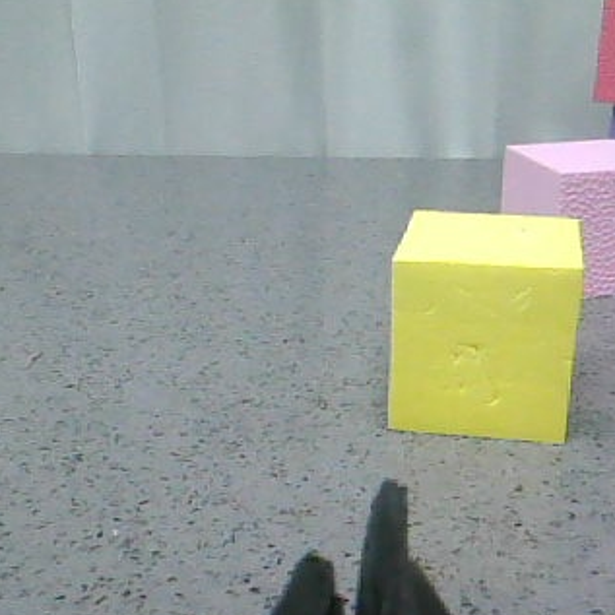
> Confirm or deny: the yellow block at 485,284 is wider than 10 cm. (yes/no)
no
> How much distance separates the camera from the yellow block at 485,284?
around 0.298 m
